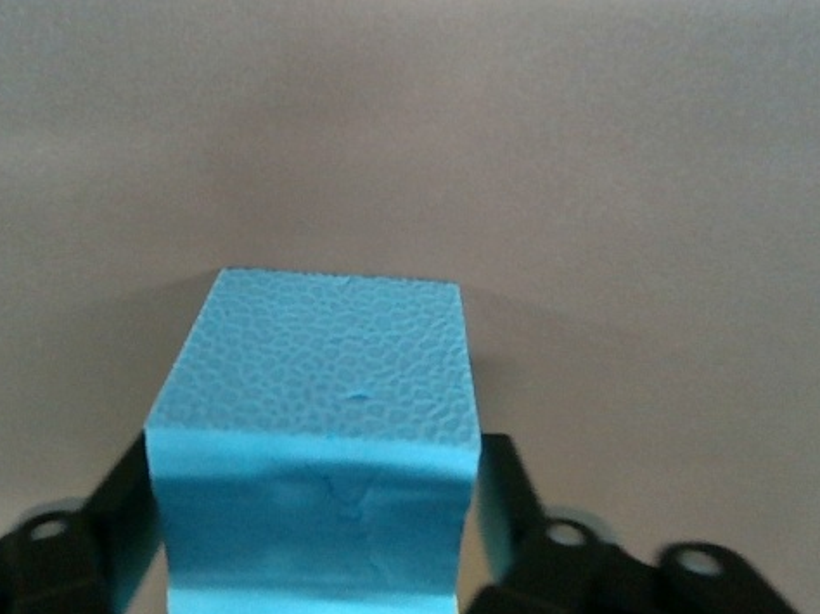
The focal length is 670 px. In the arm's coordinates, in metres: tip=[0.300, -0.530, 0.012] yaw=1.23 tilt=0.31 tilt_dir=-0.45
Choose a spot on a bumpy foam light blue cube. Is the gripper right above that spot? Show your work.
Bumpy foam light blue cube: at (312, 428)
Spot straight below the gripper: (326, 480)
Gap right in the picture ~ 0.002 m
Gap up in the picture ~ 0.044 m
Picture right, in the arm's axes = (cos(yaw), sin(yaw)) = (cos(1.23), sin(1.23)) = (0.334, 0.942)
Picture up, in the arm's axes = (-sin(yaw), cos(yaw)) = (-0.942, 0.334)
Move = gap right * picture right + gap up * picture up = 0.002 * (0.334, 0.942) + 0.044 * (-0.942, 0.334) = (-0.041, 0.017) m
Goal = tip + move = (0.300, -0.530) + (-0.041, 0.017) = (0.259, -0.513) m
Distance to move = sqrt((-0.041)**2 + 0.017**2) = 0.044 m
Lined up (within 0.02 m)? 0.044 >= 0.02, so no
